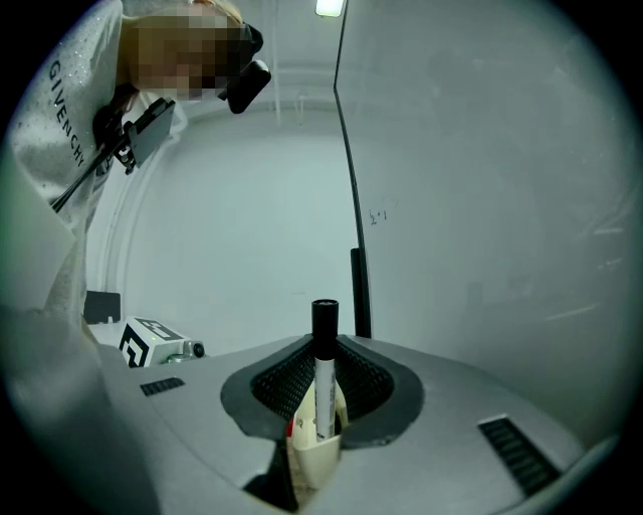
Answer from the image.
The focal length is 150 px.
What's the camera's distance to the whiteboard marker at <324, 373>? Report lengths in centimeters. 10 cm
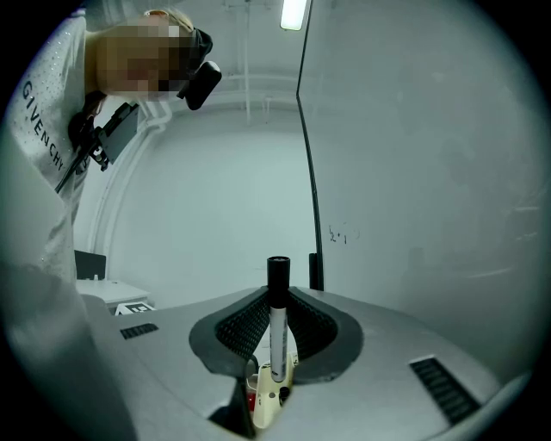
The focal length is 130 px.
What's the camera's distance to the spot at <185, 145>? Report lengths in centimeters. 159 cm
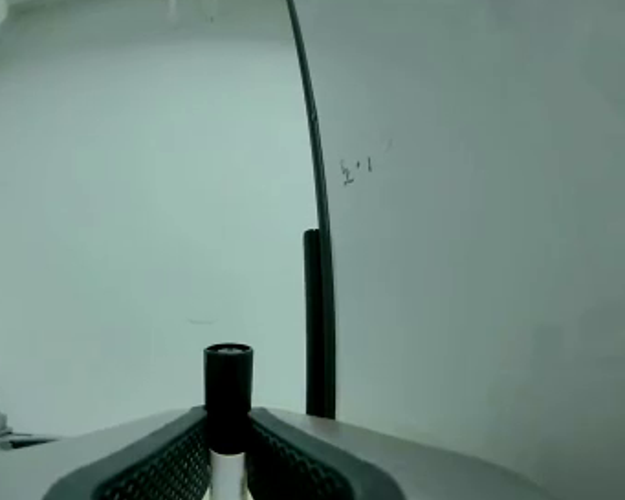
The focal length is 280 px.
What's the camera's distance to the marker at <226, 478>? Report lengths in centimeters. 9 cm
